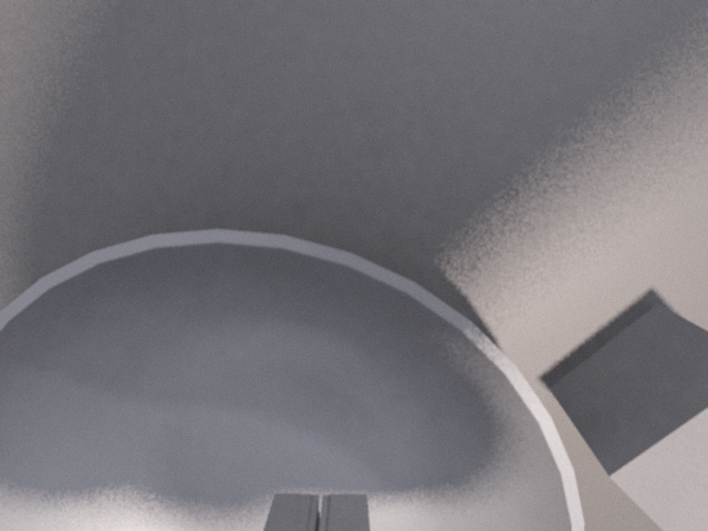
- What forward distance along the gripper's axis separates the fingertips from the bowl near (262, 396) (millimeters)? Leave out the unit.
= 39
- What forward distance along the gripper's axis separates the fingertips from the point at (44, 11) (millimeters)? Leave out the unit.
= 48
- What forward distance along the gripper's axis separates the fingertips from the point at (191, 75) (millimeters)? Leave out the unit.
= 45
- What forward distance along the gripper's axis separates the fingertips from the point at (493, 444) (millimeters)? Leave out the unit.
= 17
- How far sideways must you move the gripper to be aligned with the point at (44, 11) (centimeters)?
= left: 8.2
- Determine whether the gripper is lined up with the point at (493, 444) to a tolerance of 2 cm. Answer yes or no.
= no
